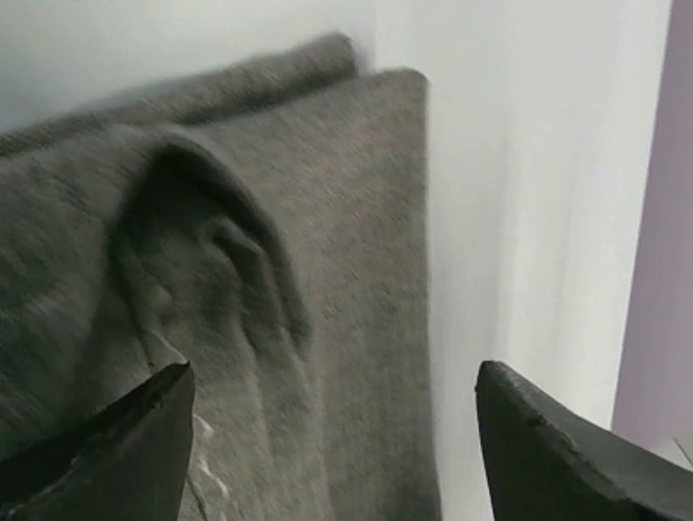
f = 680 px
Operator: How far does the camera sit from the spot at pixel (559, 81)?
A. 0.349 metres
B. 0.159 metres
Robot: A
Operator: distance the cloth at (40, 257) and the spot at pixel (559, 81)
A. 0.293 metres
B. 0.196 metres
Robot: A
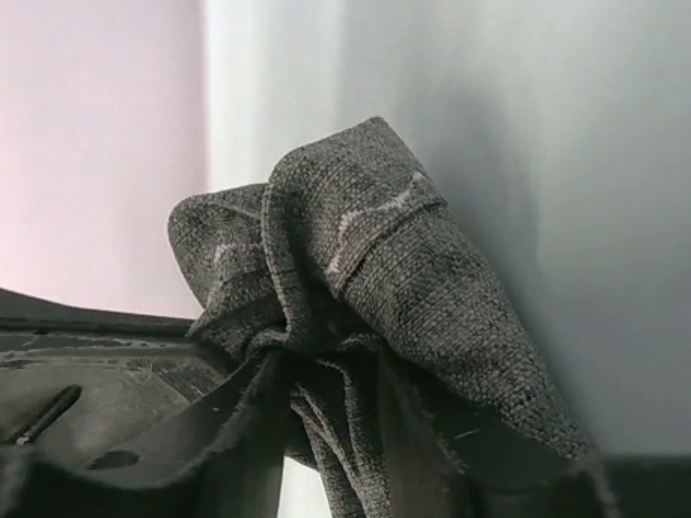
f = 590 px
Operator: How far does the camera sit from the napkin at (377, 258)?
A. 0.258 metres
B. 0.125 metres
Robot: B
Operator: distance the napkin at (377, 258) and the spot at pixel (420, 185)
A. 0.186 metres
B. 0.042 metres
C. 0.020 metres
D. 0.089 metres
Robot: C
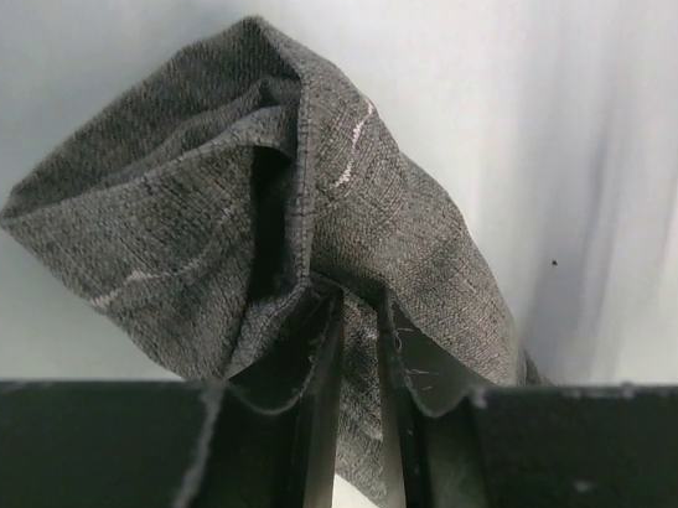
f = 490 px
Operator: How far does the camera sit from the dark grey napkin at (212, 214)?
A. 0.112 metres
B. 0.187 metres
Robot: A
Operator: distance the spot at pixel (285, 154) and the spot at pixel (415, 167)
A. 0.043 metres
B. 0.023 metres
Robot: A
